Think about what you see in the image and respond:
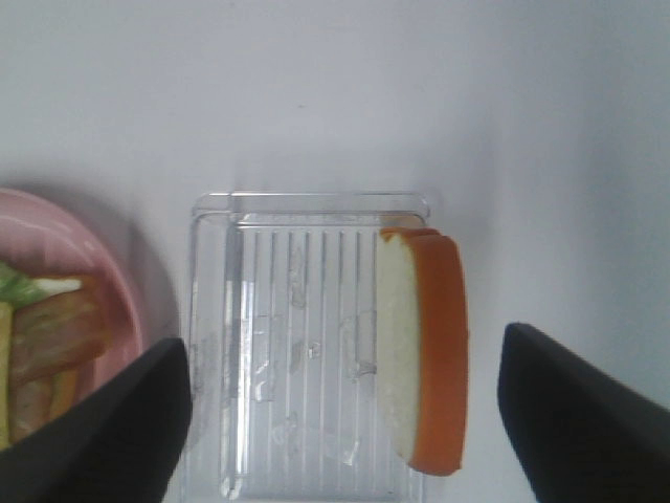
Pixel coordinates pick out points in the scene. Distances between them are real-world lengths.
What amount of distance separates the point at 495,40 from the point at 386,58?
0.069 m

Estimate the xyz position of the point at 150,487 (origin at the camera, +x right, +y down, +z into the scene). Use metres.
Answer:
(-0.034, 0.047, 0.098)

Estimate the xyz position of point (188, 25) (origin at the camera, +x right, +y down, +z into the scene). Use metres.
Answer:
(-0.095, -0.135, 0.343)

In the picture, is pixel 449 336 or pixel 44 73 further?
pixel 44 73

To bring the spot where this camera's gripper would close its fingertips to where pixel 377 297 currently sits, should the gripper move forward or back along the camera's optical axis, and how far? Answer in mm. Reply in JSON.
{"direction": "forward", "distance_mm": 208}

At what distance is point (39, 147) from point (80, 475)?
33.0cm

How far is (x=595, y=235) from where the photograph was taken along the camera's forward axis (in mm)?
323

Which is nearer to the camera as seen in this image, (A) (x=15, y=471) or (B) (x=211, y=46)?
(A) (x=15, y=471)

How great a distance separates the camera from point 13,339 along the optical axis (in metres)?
0.307

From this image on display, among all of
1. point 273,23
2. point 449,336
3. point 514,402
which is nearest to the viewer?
point 514,402

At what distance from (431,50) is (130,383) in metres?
0.295

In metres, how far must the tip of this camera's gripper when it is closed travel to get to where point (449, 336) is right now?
0.085

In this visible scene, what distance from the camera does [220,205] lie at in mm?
338

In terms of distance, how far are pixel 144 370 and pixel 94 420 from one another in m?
0.017

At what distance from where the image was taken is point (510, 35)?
1.091ft

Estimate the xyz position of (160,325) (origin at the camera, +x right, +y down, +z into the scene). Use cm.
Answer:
(-11.2, 5.9, 33.6)

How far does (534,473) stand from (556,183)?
9.95 inches

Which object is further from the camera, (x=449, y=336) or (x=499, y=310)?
(x=499, y=310)

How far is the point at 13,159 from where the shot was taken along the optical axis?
0.349 metres

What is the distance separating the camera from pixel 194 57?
34.3 centimetres

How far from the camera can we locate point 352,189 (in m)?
0.332

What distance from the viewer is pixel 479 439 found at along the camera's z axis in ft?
1.062

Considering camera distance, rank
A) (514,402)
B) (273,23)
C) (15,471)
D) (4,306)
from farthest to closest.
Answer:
(273,23) → (4,306) → (514,402) → (15,471)

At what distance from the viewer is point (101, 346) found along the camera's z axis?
0.314m

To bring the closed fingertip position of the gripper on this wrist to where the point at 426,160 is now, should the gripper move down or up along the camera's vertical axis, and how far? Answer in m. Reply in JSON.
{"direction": "up", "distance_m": 0.077}

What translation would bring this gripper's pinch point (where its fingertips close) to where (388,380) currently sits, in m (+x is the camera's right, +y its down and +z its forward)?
(0.028, 0.047, 0.158)

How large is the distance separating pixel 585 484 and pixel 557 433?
0.034 ft
